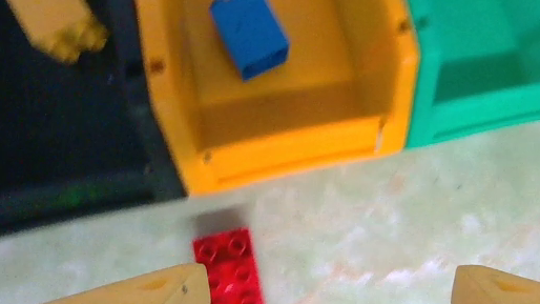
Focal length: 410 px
- To separate the yellow-orange brick seen at [52, 6] from the flat red plastic brick seen at [232, 291] by inserting the gripper between them, on which side of the flat red plastic brick seen at [232, 291] does it enter in the image, left or right?
- left
- Which side of the frame, right or left, would you cut away to lose the yellow-orange brick seen at [52, 6] while keeping the flat red plastic brick seen at [232, 291]?
- left
- Which image direction, left or right, takes a centred tool away from the green bin seen at [515, 99]?
- left
